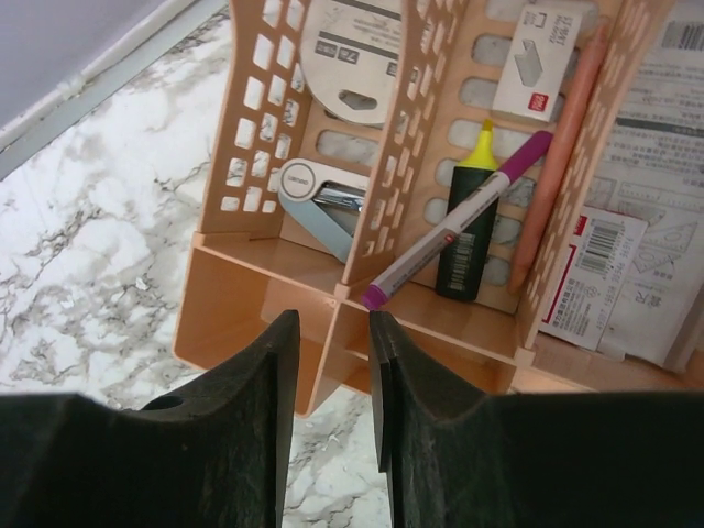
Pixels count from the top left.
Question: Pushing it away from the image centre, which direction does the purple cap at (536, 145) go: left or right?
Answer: right

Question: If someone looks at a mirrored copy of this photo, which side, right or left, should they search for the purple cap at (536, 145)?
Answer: left

